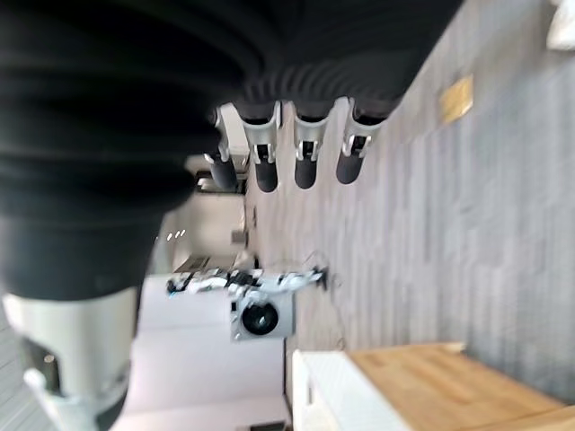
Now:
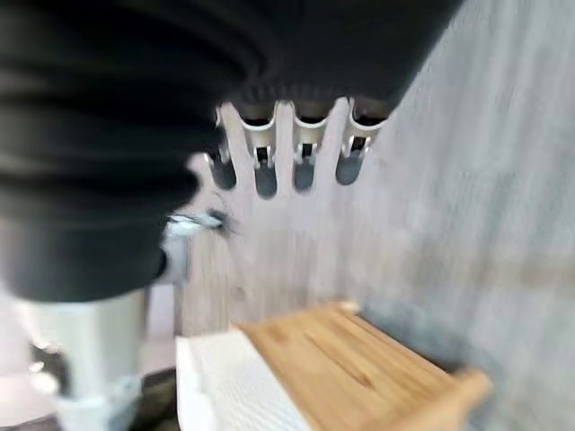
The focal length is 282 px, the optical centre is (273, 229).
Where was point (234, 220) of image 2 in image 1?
[335, 273]
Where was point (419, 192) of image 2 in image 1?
[505, 230]
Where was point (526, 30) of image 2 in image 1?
[570, 86]
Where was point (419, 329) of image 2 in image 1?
[531, 365]
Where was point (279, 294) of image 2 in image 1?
[383, 341]
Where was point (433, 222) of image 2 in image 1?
[524, 256]
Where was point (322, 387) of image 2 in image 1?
[419, 399]
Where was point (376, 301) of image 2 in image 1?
[482, 341]
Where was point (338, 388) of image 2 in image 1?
[434, 402]
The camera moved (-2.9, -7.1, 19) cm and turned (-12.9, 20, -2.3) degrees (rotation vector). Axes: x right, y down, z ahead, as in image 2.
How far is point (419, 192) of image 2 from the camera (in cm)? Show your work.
In image 1: (505, 230)
Lens distortion: small
With the camera's turn undone = (505, 230) rotated by (12.9, -20, 2.3) degrees = (376, 177)
Shift in x = 376 − 419 = -43 px
Pixels from centre = 376 − 273 = 103 px
Depth = (focal length × move right − pixels from centre × move ahead) ÷ shift = (282 × (-2.9) − 103 × 19) ÷ (-43) = (-817.8 − 1957) ÷ (-43) = -2774.8 ÷ (-43) = 64.5 cm
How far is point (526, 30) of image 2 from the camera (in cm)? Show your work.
In image 1: (570, 86)
Lens distortion: too large to triangulate
Depth by eye ≈ 47.2 cm
